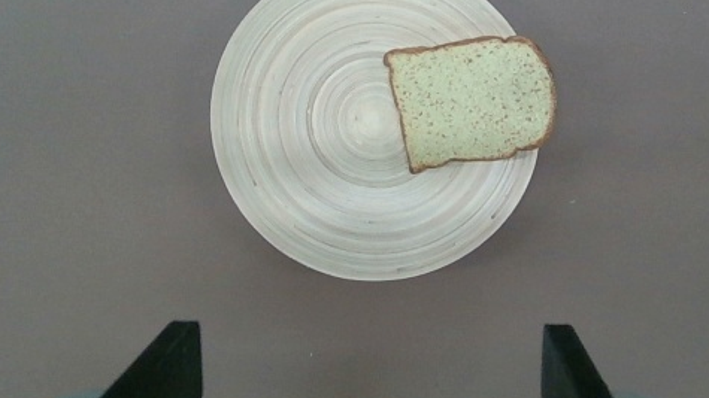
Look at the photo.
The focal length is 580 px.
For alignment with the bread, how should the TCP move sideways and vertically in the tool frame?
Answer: Jog 64 millimeters to the right and 46 millimeters up.
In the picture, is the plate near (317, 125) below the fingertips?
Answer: No.
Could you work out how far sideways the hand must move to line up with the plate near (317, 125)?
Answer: Approximately 79 millimeters to the left.
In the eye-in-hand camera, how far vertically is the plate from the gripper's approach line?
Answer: About 20 millimeters up.
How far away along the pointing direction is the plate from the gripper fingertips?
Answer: I'd say 390 millimeters.
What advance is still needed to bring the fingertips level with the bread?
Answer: 351 millimeters along the approach axis.
